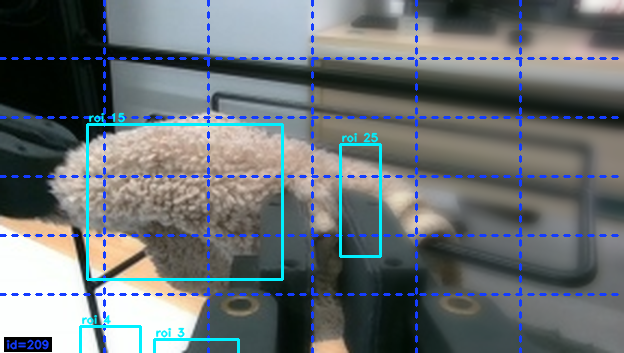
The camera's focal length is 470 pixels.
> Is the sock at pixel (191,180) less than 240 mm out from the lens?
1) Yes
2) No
1)
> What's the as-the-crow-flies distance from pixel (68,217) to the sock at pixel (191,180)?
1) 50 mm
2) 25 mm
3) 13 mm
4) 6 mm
1)
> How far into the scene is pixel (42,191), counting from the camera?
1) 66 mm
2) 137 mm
2)
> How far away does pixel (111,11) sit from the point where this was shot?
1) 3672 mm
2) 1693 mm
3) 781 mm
2)
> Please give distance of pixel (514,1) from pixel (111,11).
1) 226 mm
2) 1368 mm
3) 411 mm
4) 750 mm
2)
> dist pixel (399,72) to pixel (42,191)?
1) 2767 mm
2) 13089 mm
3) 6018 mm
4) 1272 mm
4)
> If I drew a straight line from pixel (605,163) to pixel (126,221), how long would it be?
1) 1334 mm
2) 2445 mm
1)
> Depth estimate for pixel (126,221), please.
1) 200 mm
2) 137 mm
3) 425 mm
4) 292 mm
2)
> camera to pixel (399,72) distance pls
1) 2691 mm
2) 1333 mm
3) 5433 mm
2)
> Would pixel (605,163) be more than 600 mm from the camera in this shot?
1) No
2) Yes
2)
